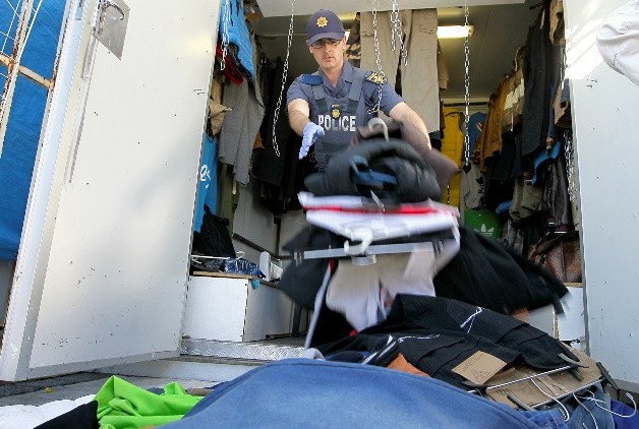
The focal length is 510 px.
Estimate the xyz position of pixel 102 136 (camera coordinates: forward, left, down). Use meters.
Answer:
(1.72, 0.73, -0.26)

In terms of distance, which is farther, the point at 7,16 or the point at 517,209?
the point at 517,209

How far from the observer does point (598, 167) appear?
88.5 inches

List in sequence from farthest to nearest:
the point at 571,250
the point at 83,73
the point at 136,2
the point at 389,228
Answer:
the point at 571,250 → the point at 136,2 → the point at 83,73 → the point at 389,228

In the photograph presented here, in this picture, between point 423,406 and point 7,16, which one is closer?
point 423,406

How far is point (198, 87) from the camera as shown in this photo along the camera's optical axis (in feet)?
8.13

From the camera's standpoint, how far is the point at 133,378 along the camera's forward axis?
7.39ft

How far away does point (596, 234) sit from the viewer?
2230 millimetres

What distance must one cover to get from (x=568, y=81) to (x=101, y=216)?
224 cm

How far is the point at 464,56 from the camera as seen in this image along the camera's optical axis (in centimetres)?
430

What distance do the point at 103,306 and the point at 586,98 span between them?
2.25m

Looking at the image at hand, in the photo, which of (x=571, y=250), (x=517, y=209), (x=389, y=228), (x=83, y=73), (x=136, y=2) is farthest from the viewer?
(x=517, y=209)

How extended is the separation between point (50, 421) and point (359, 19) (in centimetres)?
333

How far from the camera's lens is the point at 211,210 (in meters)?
3.28

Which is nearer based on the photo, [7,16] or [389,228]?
[389,228]

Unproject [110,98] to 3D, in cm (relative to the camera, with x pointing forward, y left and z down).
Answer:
(176, 72, -40)

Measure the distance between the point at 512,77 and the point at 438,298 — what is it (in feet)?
11.1

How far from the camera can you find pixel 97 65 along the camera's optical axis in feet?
5.46

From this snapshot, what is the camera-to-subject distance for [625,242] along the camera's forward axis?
6.70 ft

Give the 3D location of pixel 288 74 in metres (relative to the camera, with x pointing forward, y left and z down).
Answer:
(4.52, 0.27, -1.24)

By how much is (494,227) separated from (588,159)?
77.0 inches

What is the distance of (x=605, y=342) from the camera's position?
2.11m

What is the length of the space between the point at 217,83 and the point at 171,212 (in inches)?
52.7
